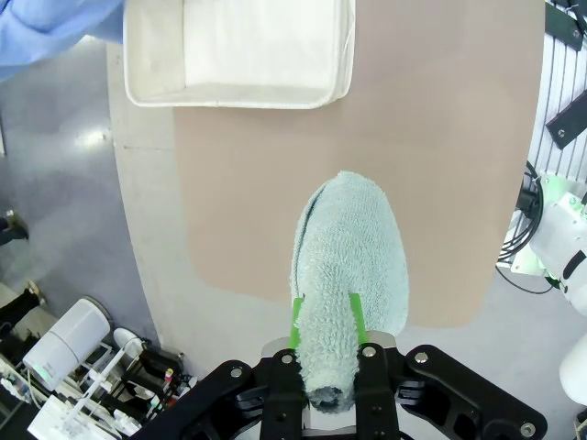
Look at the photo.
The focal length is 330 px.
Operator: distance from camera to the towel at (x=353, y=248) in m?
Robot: 0.17 meters
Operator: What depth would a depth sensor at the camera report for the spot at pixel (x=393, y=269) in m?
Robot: 0.19 meters
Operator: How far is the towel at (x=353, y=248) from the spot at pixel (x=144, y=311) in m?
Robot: 2.54 meters
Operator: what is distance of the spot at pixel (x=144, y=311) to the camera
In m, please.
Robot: 2.33 meters
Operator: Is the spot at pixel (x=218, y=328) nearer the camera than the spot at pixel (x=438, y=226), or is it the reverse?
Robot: The spot at pixel (x=438, y=226)
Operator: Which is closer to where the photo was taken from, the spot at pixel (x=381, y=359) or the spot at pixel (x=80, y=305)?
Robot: The spot at pixel (x=381, y=359)
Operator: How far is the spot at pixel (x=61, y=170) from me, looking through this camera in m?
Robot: 1.94 meters
